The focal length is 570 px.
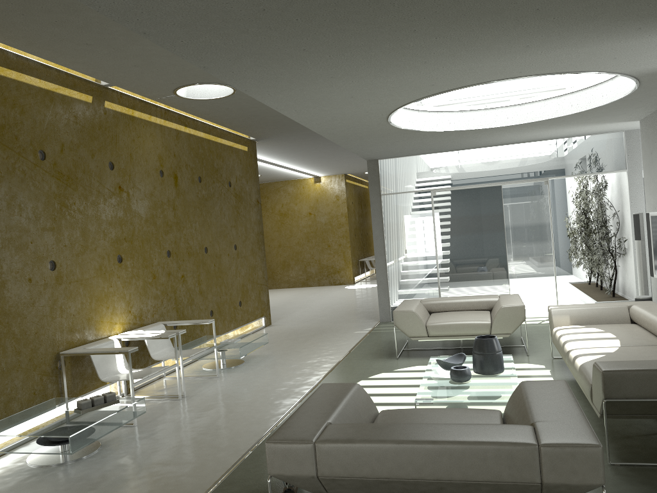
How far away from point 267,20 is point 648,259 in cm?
750

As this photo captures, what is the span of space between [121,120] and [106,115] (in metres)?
0.26

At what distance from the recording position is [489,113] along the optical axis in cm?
714

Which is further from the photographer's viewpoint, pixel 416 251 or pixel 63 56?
pixel 416 251

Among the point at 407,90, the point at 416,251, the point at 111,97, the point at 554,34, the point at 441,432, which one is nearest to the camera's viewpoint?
the point at 441,432

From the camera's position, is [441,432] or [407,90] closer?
[441,432]

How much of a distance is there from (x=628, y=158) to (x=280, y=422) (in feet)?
22.0

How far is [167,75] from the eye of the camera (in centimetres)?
588

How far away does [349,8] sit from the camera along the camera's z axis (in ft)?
9.85

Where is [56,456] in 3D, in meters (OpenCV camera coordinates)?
(-2.08, 1.60, 4.34)

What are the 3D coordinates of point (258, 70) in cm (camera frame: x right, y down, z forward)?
(-49, -123, 397)

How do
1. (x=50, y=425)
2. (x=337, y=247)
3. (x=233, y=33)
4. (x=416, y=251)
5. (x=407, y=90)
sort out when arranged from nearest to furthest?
(x=233, y=33), (x=50, y=425), (x=407, y=90), (x=416, y=251), (x=337, y=247)

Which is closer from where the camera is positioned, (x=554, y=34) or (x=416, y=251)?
(x=554, y=34)

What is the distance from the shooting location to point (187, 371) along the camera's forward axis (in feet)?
22.7

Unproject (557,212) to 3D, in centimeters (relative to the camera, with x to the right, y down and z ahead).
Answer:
(580, -87, 1444)

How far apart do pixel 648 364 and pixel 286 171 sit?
12423 millimetres

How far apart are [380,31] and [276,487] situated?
2.83m

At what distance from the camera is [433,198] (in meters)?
9.16

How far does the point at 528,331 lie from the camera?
25.2 feet

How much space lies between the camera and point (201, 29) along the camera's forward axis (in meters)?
3.13

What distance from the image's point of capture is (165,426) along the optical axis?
487cm

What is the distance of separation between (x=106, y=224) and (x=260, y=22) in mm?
3584

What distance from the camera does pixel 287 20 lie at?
10.2 ft
